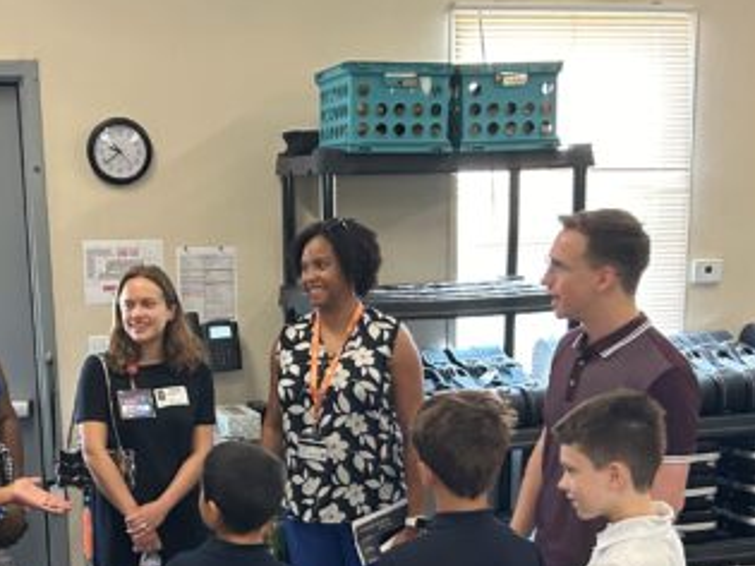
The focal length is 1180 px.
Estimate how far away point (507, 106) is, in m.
3.758
